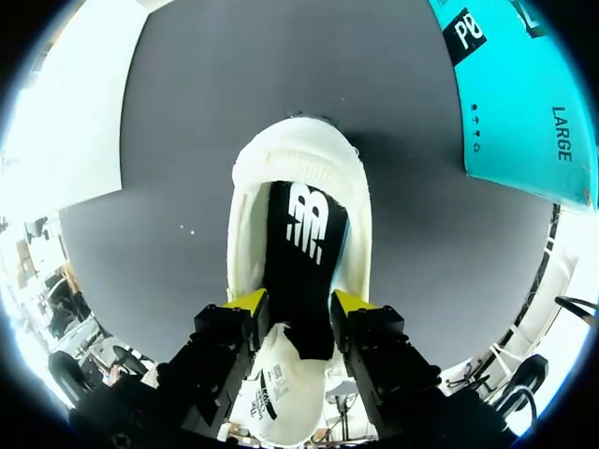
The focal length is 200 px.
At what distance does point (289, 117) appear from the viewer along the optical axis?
0.15 m

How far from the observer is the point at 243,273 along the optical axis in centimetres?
11.2

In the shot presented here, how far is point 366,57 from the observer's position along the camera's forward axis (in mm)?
132

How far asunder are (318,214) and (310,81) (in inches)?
4.67

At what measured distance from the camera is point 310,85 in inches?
5.71

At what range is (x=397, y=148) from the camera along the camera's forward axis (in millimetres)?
156

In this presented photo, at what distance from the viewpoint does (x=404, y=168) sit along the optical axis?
161mm

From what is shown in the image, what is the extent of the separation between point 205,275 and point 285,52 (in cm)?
24.6

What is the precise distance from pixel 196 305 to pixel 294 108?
25.3 cm

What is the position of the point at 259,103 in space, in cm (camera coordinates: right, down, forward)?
(-3.7, -10.4, 15.1)

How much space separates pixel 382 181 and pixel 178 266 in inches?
9.40

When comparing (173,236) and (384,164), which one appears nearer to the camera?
(384,164)

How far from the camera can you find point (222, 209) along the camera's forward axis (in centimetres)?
17.8

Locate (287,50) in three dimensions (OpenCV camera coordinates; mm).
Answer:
(-12, -159, 135)

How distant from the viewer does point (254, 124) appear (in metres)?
0.16

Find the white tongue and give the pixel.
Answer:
(282, 387)

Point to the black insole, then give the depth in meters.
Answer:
(301, 235), 0.140 meters

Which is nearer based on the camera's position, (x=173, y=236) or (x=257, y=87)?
(x=257, y=87)
